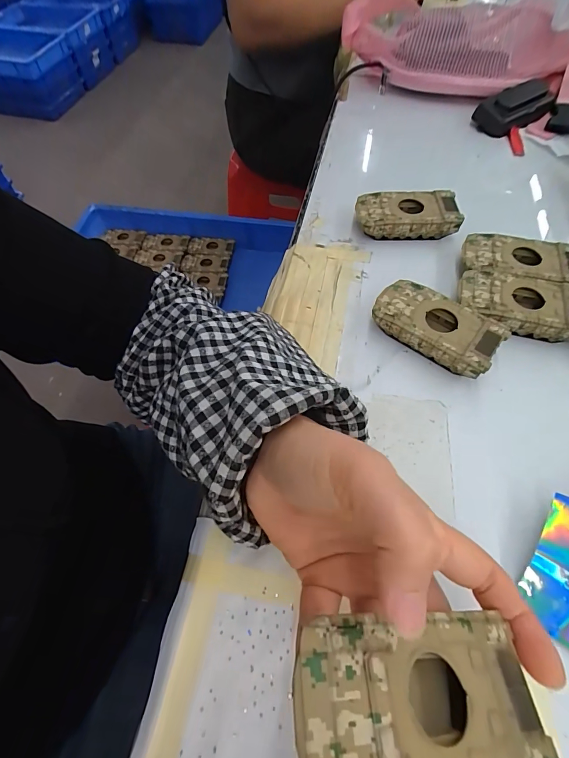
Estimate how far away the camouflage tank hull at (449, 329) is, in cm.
29.0
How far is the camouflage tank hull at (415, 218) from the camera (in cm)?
35.9
